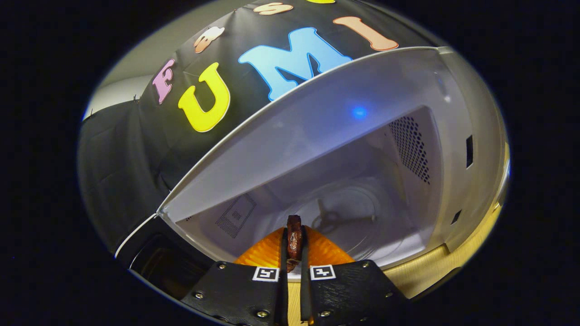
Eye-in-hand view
### Let me know whether the orange ribbed plate @ (263,253) is farther from the camera than 0.04 m. Return a boolean.
True

### Let me know whether the small grille @ (235,215) is farther from the camera than 0.61 m. Return a boolean.
False

### Let me know whether the point at (241,226) is farther from the camera than 0.6 m. Return a boolean.
False

### Let me know whether the point at (258,97) is farther from the camera than 0.23 m. Return a boolean.
True

### Let me know whether the point at (223,91) is farther from the camera than 0.8 m. Return a boolean.
False

